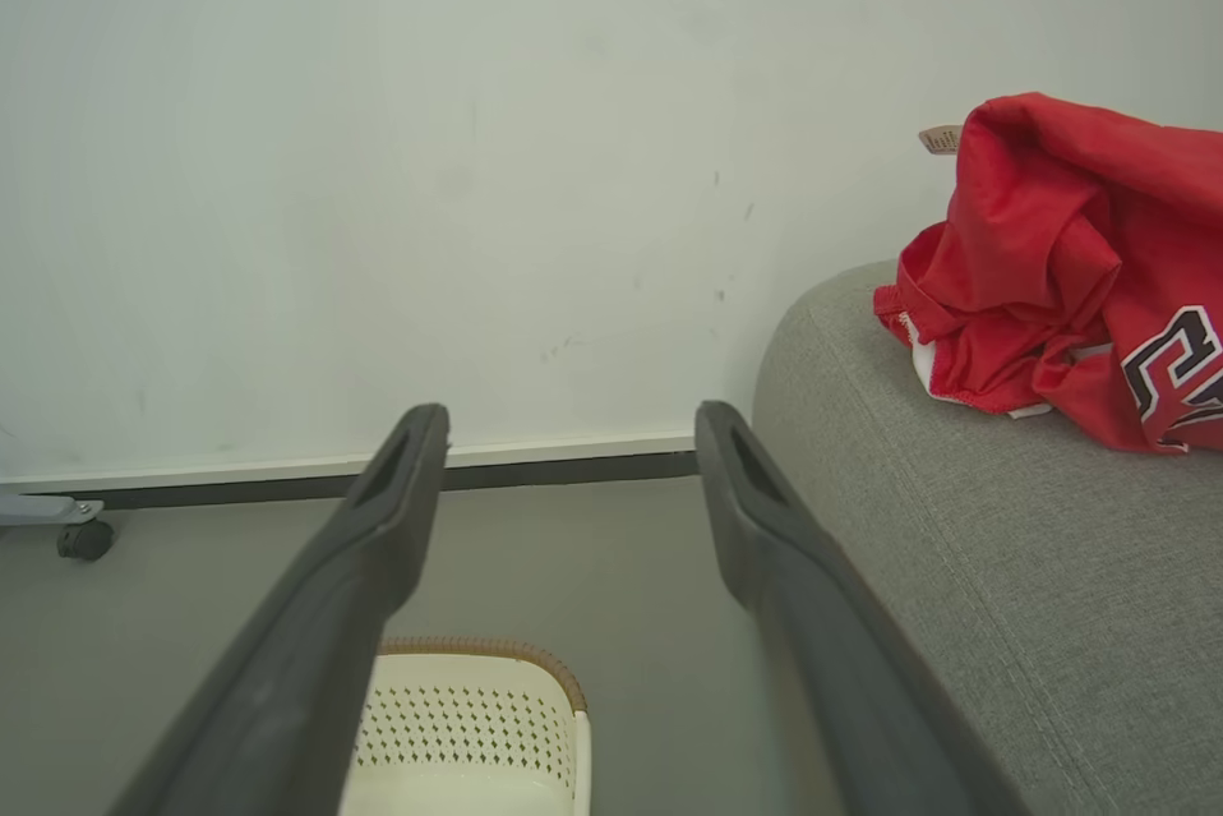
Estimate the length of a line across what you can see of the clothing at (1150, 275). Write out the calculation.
Physical size ≈ 14.0 cm
Opposite edges: (1115, 447), (1181, 130)
Size in pixels = √((1181 - 1115)² + (447 - 130)²) = 324 px
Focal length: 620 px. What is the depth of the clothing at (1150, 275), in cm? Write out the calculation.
Distance from the camera = focal length × physical size / size in pixels = 620 × 14.0 / 324 = 26.8 cm
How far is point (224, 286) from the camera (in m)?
0.710
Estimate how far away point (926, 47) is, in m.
0.541
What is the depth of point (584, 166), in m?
0.618
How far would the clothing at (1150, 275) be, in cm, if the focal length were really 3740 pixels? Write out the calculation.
Distance from the camera = focal length × physical size / size in pixels = 3740 × 14.0 / 324 = 161.6 cm
